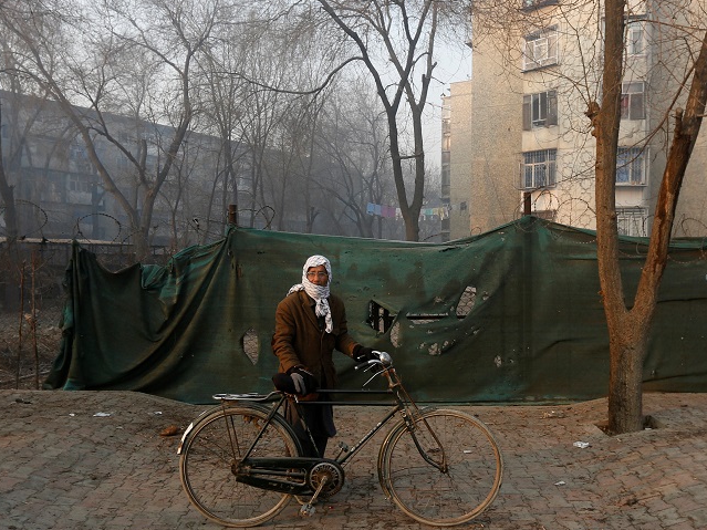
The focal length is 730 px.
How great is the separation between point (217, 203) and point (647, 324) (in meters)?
49.9

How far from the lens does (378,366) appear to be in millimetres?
7074

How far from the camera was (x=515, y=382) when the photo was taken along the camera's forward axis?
26.8 ft

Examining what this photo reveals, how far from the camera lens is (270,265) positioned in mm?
8131

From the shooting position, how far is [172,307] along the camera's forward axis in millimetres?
8217

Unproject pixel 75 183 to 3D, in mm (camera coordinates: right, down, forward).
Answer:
(-25175, -7414, 65660)

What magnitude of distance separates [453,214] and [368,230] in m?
6.46

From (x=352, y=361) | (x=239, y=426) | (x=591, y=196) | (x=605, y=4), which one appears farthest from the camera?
(x=591, y=196)

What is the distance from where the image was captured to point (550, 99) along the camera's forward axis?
31503mm

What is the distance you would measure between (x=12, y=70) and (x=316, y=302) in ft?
83.0

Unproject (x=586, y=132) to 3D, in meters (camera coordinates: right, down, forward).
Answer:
(2.38, -1.35, 7.45)

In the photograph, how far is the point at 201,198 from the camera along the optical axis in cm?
5357

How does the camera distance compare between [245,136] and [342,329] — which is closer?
[342,329]

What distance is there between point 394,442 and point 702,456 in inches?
106

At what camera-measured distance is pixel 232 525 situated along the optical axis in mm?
4921

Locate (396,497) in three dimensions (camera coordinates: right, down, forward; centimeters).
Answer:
(29, 158, 495)

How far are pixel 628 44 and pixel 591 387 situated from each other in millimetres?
3872

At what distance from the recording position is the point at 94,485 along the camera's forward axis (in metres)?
5.65

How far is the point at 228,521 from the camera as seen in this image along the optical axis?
4924 millimetres

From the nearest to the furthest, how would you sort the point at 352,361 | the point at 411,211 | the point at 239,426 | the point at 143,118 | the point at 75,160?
1. the point at 239,426
2. the point at 352,361
3. the point at 411,211
4. the point at 143,118
5. the point at 75,160

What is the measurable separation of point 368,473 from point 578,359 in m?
3.24

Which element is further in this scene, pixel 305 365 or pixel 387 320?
pixel 387 320

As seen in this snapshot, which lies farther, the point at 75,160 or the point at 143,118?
the point at 75,160
